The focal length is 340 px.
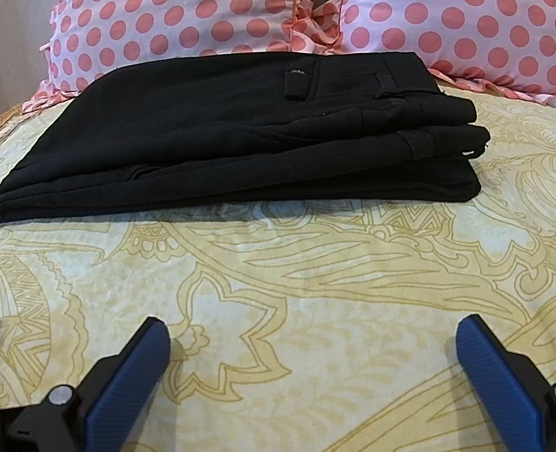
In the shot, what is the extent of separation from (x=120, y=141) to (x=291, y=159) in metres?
0.109

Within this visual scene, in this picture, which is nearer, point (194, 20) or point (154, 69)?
point (154, 69)

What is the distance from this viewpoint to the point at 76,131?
0.781 feet

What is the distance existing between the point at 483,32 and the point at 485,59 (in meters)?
0.035

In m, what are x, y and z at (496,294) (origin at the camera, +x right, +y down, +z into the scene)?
(0.086, 0.028, 0.115)

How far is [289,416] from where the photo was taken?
9.0 cm

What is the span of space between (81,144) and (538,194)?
11.94 inches

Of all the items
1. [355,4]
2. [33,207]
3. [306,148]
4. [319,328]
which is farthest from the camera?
[355,4]

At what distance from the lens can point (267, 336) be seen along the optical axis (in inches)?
4.47

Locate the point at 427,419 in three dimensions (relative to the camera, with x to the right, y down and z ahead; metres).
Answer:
(0.043, 0.058, 0.083)

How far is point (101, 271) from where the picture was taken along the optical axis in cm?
14.3

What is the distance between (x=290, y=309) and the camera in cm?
12.2

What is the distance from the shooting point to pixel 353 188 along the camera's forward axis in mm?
166

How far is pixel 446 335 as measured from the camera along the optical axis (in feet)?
0.345

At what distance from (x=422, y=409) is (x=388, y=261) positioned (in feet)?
0.212

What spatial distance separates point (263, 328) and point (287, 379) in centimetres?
2.1

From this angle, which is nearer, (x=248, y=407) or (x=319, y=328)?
(x=248, y=407)

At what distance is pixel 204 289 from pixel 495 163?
0.195m

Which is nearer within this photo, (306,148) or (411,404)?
(411,404)

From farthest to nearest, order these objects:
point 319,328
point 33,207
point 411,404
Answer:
point 33,207 > point 319,328 > point 411,404

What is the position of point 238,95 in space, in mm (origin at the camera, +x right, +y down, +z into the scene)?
(-31, -96, 239)

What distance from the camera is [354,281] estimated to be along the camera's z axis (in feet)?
0.424

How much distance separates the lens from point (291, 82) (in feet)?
0.798
